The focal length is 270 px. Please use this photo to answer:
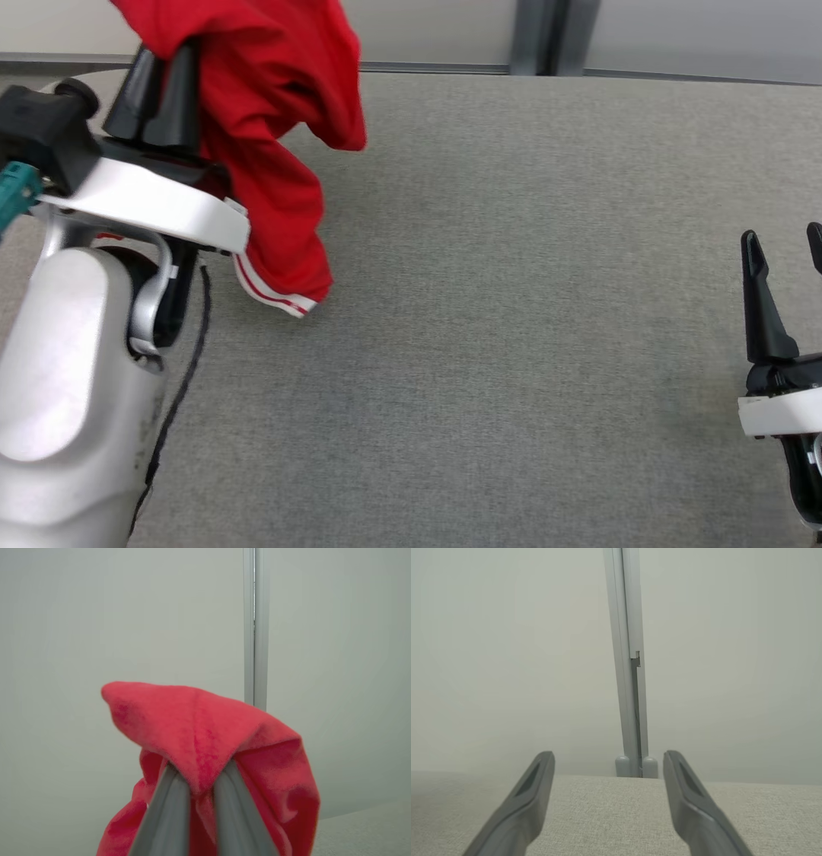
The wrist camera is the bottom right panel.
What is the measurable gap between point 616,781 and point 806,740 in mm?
451

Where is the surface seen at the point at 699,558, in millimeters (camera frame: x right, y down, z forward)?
(154, -268, 544)

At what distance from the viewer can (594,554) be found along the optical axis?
1.920 ft

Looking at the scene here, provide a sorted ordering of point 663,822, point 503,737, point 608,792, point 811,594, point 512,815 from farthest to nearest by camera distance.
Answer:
point 503,737, point 811,594, point 608,792, point 663,822, point 512,815

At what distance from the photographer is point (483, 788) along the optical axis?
1.222 ft

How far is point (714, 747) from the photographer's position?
629mm

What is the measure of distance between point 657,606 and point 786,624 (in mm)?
244

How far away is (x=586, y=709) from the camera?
2.232 feet

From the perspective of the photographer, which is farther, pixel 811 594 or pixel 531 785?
pixel 811 594

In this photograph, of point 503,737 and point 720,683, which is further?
point 503,737

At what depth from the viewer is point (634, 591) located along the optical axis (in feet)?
1.928

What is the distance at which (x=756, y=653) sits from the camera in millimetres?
561

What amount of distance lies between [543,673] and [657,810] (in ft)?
1.591

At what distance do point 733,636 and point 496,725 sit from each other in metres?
0.631

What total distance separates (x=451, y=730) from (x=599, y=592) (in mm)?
592

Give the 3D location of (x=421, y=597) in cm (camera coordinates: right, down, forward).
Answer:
(-49.3, -26.4, 68.7)

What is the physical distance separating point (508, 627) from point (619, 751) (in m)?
0.411

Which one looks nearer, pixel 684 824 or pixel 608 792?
pixel 684 824

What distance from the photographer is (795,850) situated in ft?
0.738

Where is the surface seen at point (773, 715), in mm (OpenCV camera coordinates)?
(329, 29, 581)

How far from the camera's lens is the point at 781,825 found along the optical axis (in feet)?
0.847

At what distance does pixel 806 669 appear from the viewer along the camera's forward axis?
54.6cm

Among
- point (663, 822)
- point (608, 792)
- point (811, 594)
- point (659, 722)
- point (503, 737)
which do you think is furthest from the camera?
point (503, 737)
